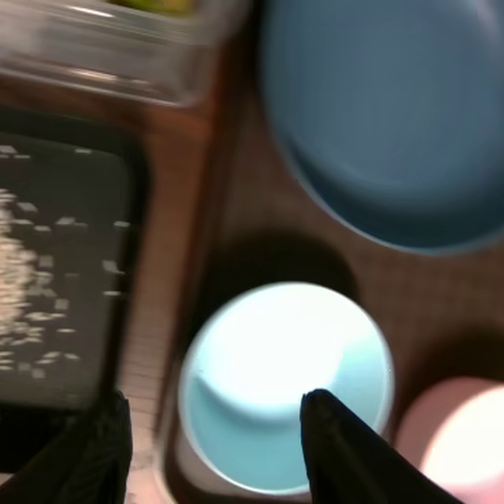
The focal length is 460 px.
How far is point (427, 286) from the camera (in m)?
0.312
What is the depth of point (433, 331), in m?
0.316
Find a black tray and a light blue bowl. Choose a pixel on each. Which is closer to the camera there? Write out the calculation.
Black tray: at (79, 175), depth ≈ 26.5 cm
Light blue bowl: at (290, 342), depth ≈ 29.4 cm
Compare the depths: 26.5 < 29.4
Answer: black tray
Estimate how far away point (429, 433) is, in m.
0.279
